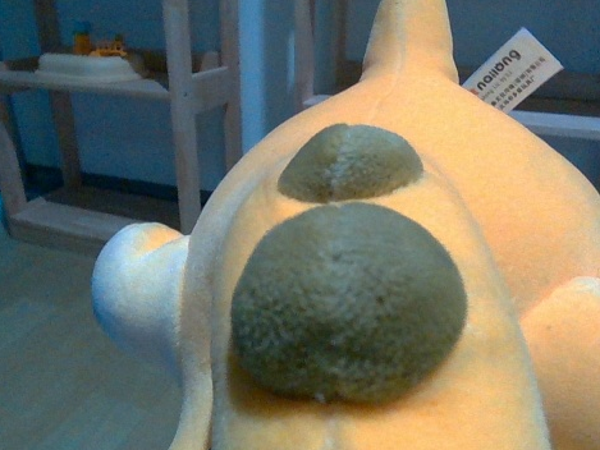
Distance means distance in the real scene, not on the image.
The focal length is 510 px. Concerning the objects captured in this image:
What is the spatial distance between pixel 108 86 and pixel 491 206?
114.6cm

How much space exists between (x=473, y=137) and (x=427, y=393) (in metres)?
0.081

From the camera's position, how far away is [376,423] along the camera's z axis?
0.182 feet

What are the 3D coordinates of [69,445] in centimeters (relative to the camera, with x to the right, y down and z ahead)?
(-39.1, 37.5, 85.7)

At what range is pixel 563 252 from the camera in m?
0.111

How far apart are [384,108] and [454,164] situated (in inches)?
0.98

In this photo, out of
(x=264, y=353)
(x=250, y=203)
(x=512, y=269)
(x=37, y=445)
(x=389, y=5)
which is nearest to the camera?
(x=264, y=353)

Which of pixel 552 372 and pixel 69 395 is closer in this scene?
pixel 552 372

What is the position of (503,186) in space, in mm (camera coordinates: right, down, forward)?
(45, -9, 112)

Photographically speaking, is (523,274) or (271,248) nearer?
(271,248)

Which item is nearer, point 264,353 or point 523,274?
point 264,353

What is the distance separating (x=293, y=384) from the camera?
2.19 inches

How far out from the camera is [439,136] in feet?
0.398

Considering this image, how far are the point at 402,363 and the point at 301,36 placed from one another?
3.132 ft

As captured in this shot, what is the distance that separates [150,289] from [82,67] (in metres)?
1.221

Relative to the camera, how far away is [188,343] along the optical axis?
0.117m

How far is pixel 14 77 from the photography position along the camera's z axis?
126.0 cm

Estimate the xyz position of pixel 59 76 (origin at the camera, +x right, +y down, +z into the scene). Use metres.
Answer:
(-0.581, -0.360, 1.214)

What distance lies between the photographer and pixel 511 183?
0.374ft

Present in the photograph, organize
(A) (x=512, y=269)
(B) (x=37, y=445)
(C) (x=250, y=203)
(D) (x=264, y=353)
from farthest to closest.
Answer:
(B) (x=37, y=445) → (A) (x=512, y=269) → (C) (x=250, y=203) → (D) (x=264, y=353)

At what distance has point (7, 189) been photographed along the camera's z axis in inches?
58.59

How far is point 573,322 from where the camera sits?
10.1 cm

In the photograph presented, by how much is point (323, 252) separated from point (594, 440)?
0.256 ft
